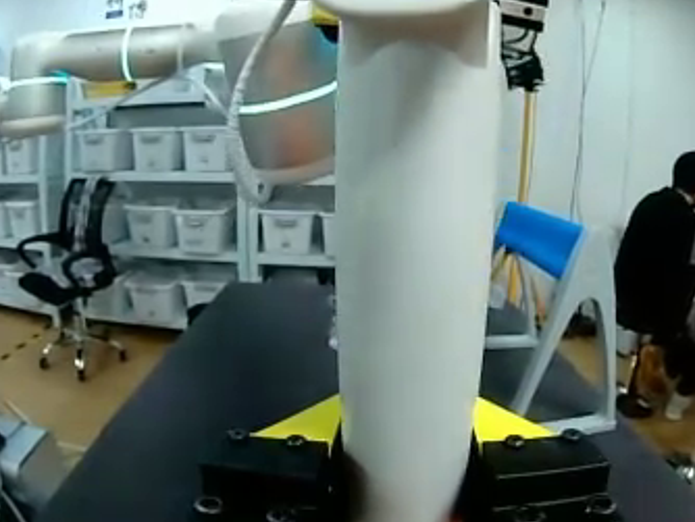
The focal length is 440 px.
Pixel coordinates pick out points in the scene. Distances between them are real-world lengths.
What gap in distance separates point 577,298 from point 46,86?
0.879 metres

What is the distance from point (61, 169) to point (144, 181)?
62.2 centimetres

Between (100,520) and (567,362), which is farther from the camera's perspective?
(567,362)

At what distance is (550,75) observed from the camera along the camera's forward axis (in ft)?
8.088

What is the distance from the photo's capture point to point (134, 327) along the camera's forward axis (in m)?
2.541

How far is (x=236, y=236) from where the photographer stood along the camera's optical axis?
236.8 centimetres

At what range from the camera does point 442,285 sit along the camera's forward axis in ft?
0.220

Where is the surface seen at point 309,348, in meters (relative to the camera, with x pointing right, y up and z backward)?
(-0.069, -0.151, -0.752)

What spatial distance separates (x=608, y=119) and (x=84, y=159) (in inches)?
131.93

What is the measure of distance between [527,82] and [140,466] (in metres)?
2.367

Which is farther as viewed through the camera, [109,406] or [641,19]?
[641,19]

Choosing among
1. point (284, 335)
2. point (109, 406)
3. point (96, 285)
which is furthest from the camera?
point (96, 285)

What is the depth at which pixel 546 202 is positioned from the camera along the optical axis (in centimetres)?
265.8

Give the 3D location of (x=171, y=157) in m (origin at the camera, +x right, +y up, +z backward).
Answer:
(-0.955, 0.539, -2.182)

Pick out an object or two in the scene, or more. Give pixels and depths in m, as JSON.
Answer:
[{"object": "pipette", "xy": [400, 231], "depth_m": 0.065}]

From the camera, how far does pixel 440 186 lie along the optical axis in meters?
0.062

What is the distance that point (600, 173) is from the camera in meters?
2.613

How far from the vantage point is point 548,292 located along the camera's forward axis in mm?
2742
